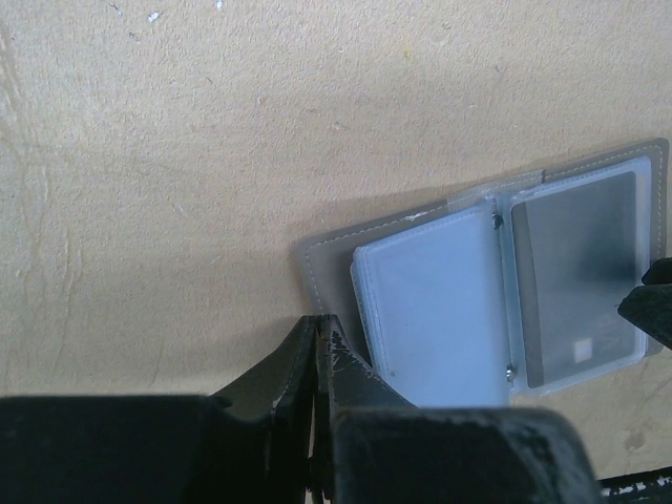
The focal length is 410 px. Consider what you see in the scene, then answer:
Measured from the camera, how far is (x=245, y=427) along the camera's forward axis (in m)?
0.040

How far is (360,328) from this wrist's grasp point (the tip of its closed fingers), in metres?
0.022

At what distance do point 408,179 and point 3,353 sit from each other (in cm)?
15.4

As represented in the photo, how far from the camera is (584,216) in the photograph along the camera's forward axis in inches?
6.42

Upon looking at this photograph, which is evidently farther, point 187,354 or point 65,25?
point 187,354

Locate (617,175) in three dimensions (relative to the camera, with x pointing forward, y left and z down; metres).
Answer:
(0.163, -0.112, -0.032)

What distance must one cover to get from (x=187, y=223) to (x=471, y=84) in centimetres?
11.3

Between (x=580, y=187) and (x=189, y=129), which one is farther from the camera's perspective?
(x=580, y=187)

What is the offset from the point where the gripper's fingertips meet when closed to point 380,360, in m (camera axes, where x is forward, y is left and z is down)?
(0.004, -0.023, 0.014)

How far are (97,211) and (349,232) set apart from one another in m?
0.086

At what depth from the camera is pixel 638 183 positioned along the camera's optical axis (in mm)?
167

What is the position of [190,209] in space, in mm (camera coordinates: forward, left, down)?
(139, 51, -16)

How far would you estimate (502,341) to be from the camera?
17.0 centimetres

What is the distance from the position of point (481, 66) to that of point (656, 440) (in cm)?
22.6

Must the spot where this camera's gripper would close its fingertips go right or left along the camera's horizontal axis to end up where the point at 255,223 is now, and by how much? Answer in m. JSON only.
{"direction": "left", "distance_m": 0.022}

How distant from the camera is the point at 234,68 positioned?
130 mm

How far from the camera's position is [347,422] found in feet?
0.105

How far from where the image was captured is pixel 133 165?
0.430 ft

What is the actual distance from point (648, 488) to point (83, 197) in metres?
0.319

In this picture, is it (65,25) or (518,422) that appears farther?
(65,25)

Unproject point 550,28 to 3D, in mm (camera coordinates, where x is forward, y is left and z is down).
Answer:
(148, -77, -83)

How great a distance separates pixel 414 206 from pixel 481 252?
0.103 feet

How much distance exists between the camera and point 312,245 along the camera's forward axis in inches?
5.95

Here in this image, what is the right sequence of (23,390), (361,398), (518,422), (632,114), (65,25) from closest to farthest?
(518,422) < (361,398) < (65,25) < (23,390) < (632,114)

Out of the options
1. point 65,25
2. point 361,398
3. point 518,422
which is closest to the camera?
point 518,422

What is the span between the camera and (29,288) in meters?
0.134

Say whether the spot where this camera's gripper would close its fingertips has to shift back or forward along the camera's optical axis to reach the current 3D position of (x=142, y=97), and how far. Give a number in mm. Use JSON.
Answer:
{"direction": "back", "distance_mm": 22}
